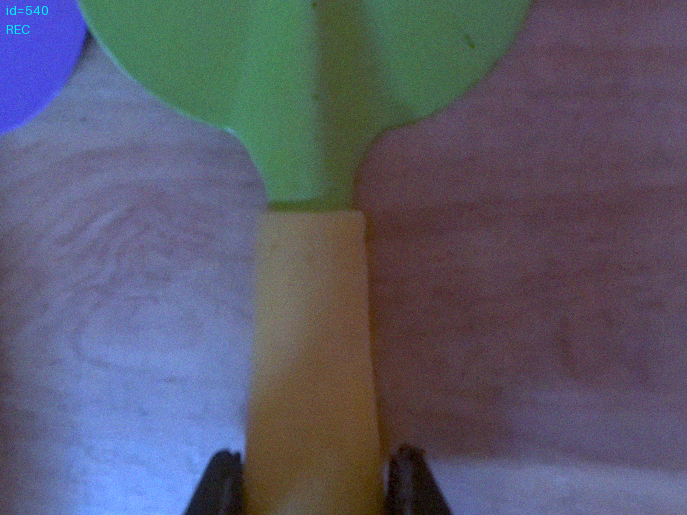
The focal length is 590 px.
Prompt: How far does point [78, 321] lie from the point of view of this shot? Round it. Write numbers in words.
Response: eleven centimetres

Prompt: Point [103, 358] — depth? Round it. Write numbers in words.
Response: eleven centimetres

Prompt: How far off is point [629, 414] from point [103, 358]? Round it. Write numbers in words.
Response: nine centimetres

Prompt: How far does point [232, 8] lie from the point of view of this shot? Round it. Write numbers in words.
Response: nine centimetres

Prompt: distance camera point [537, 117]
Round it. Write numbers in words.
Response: nine centimetres

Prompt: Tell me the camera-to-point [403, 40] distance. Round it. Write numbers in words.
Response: nine centimetres

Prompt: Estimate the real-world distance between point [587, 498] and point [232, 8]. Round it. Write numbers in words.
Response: nine centimetres

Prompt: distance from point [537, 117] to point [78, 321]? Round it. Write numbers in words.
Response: eight centimetres

